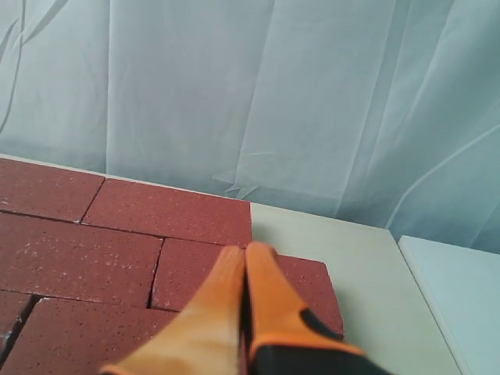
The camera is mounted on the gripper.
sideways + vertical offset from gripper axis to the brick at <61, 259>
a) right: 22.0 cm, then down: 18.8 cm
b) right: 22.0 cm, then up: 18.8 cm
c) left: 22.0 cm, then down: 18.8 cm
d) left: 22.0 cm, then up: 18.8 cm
c)
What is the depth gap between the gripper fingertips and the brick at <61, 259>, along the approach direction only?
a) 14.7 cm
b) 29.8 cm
b)
